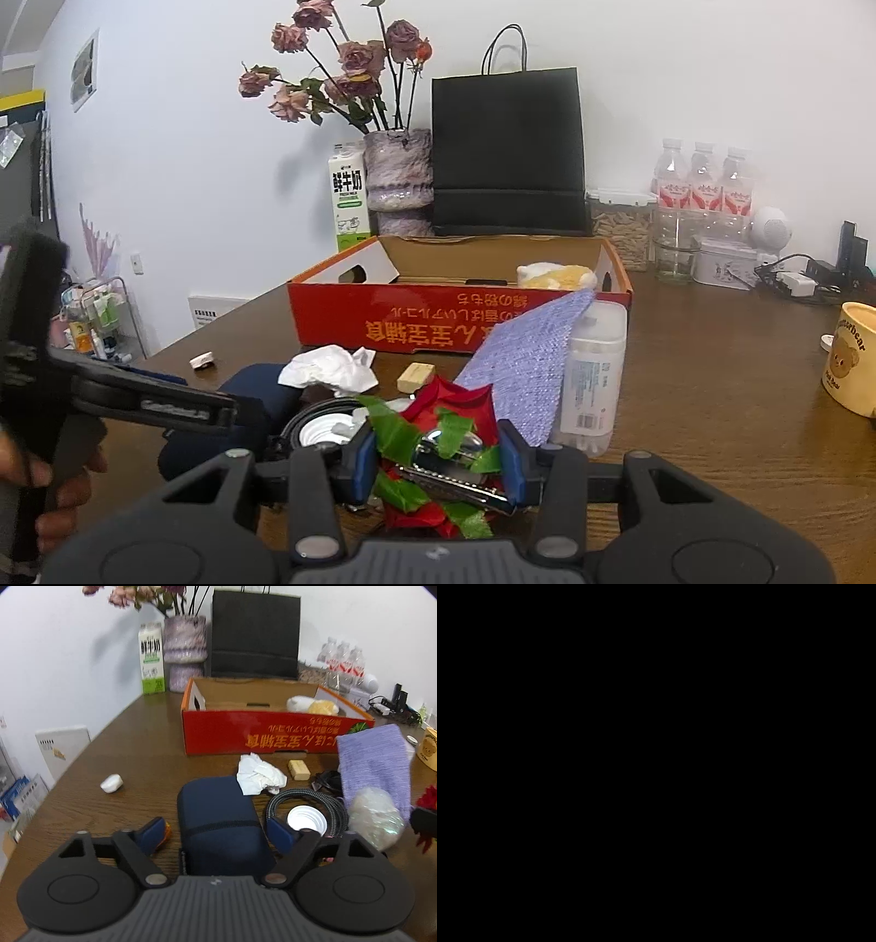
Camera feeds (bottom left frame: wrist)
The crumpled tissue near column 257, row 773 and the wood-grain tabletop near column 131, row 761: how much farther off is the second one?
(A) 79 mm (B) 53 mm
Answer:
(A) 79 mm
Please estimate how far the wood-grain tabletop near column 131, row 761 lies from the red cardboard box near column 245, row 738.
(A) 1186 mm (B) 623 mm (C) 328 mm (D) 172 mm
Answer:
(D) 172 mm
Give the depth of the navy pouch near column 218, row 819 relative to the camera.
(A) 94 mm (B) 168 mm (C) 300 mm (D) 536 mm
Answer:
(B) 168 mm
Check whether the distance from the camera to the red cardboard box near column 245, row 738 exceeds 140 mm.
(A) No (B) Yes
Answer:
(B) Yes
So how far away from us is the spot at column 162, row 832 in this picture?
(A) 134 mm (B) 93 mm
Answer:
(A) 134 mm
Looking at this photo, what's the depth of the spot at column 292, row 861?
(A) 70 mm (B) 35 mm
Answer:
(A) 70 mm
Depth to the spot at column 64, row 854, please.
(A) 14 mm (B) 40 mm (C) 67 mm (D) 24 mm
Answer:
(C) 67 mm
